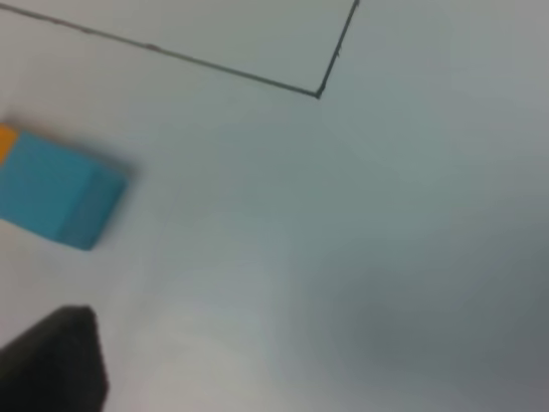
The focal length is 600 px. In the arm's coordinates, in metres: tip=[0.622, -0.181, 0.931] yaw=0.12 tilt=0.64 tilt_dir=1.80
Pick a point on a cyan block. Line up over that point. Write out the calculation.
Cyan block: at (55, 189)
Where the gripper would land: (358, 328)
Error right in the image ≈ -0.128 m
Error up in the image ≈ 0.060 m
Image right, in the arm's axes = (cos(yaw), sin(yaw)) = (cos(0.12), sin(0.12)) = (0.993, 0.120)
Image up, in the arm's axes = (-sin(yaw), cos(yaw)) = (-0.120, 0.993)
Move = error right × image right + error up × image up = -0.128 × (0.993, 0.120) + 0.060 × (-0.120, 0.993) = (-0.134, 0.044) m
Goal = tip + move = (0.622, -0.181) + (-0.134, 0.044) = (0.488, -0.137) m
Distance to move = √((-0.134)² + 0.044²) = 0.141 m
Lined up to begin with (within 0.02 m)? 0.141 ≥ 0.02, so no
